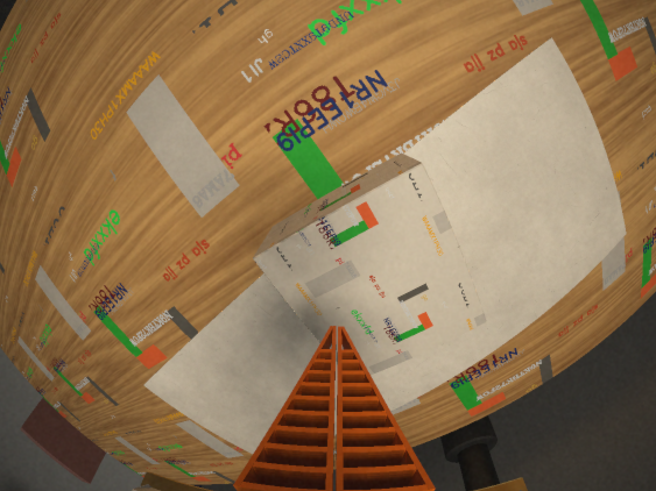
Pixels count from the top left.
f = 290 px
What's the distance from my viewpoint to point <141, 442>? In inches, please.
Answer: roughly 17.1 in
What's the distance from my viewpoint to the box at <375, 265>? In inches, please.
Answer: roughly 6.7 in
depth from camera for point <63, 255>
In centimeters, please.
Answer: roughly 25.2 cm
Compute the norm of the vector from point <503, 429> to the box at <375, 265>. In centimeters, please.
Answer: roughly 54.2 cm
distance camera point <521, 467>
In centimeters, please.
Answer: roughly 33.4 cm
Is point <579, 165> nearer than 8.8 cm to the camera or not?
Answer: no
